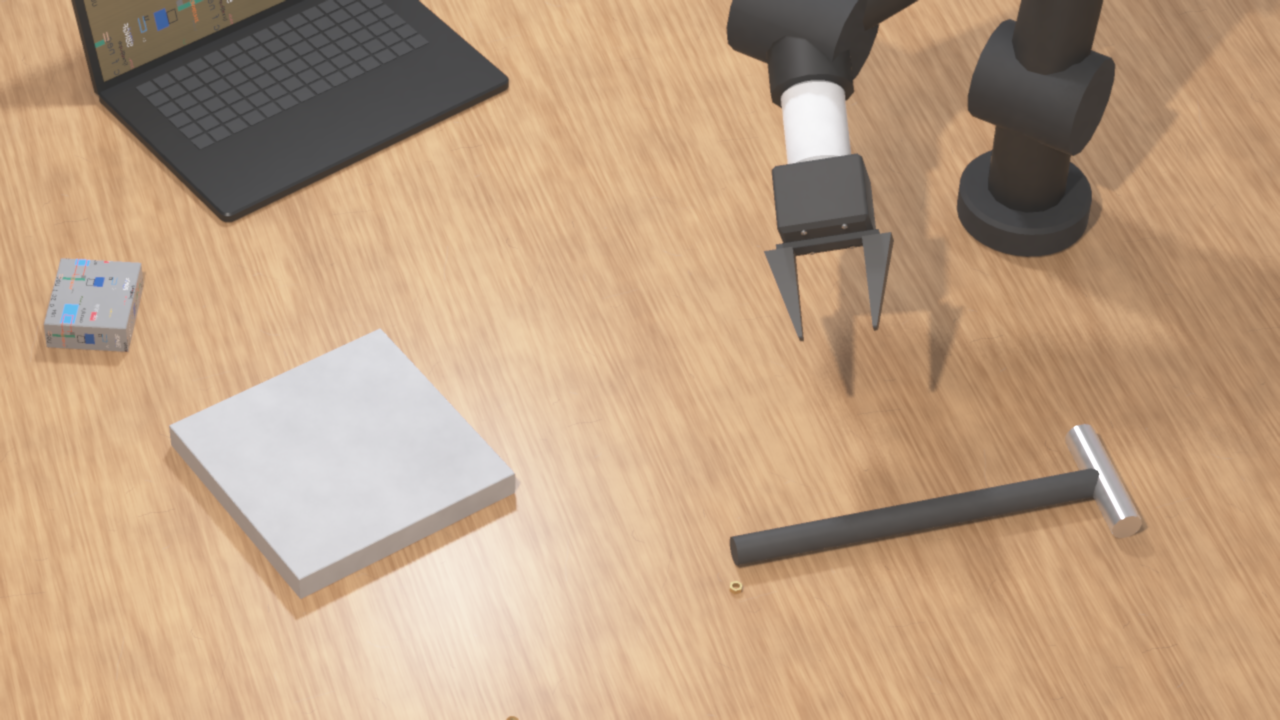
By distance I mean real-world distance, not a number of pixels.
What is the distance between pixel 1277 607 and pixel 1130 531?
138 millimetres

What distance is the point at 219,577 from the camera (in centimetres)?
270.7

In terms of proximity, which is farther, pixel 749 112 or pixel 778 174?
pixel 749 112

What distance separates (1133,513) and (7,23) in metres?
1.212

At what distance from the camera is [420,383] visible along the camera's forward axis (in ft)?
9.312

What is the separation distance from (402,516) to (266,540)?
11.4 cm

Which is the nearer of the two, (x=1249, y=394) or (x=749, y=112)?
(x=1249, y=394)

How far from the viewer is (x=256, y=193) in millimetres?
3024

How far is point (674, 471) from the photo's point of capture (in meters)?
2.808

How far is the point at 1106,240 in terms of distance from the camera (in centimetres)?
303.2

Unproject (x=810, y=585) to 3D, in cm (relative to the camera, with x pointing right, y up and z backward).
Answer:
(14.1, -18.6, -272.1)

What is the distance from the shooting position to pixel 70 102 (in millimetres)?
3125

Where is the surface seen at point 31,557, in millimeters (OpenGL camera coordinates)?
(-502, -163, -2717)

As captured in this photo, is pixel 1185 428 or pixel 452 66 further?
pixel 452 66

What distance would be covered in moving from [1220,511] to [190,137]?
1.012 meters

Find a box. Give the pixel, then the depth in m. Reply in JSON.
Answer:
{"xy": [94, 305], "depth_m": 2.888}

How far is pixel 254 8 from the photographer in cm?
319.2

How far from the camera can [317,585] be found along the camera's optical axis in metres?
2.695

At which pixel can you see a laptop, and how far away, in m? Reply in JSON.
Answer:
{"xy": [275, 86], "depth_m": 3.131}
